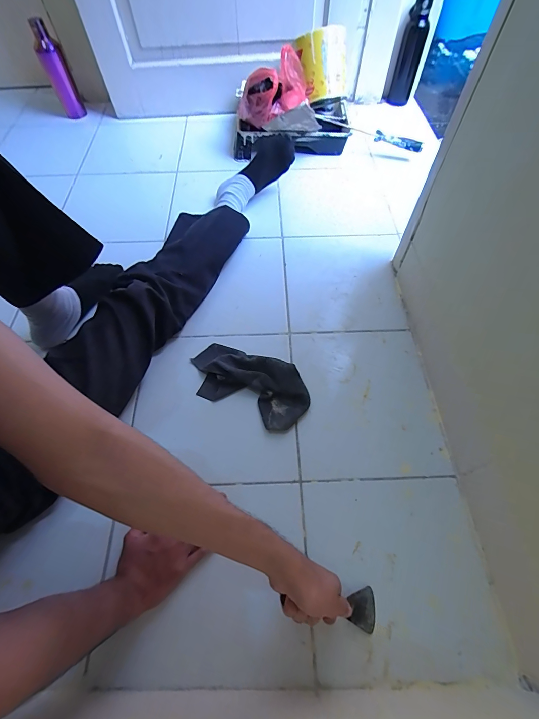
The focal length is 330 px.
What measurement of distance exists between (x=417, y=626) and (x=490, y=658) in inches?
3.69

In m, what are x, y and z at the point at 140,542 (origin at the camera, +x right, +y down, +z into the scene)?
(-0.183, 0.260, 0.471)

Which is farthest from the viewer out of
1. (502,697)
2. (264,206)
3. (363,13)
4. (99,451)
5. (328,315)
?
(363,13)

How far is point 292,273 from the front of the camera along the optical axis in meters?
0.800

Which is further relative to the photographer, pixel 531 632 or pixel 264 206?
pixel 264 206

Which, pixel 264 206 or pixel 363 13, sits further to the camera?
pixel 363 13

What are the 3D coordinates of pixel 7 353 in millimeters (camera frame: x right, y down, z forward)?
(-201, -5, 256)

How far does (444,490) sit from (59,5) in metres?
1.595

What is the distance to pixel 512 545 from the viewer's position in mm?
483

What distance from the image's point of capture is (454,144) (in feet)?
1.837

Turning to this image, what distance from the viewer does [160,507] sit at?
32.3 centimetres

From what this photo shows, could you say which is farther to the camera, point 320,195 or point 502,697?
point 320,195

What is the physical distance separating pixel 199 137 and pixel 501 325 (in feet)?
3.616

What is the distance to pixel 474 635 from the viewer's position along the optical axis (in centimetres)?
44.2

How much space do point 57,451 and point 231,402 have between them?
36.2cm

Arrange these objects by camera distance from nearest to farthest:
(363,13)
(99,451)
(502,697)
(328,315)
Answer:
(99,451), (502,697), (328,315), (363,13)

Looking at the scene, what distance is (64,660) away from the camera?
27.4 centimetres

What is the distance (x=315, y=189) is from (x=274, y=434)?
751 millimetres

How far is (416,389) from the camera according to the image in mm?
631

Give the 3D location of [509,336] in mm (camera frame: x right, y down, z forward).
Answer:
(431, -41, 593)

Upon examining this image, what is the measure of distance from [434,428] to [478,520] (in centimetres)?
15.2

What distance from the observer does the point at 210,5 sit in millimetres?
942

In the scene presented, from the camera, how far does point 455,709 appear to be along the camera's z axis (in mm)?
404
